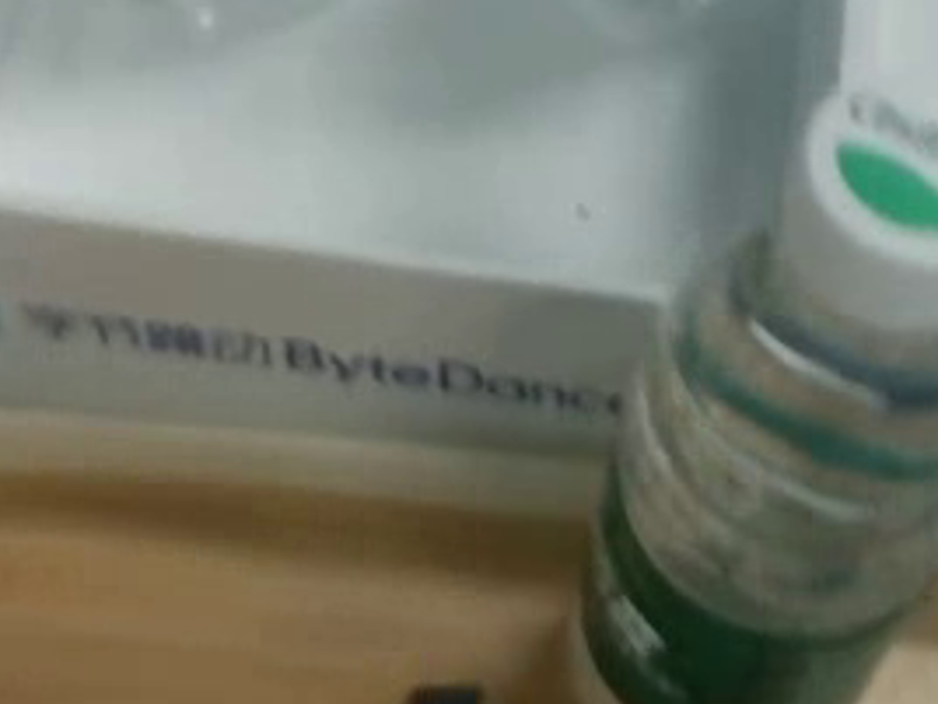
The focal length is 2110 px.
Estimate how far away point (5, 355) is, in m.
0.436
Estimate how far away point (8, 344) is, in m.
0.432
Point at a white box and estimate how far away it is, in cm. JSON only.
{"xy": [404, 211], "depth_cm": 48.4}
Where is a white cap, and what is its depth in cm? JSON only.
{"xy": [904, 215], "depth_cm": 27.3}
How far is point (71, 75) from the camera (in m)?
0.491
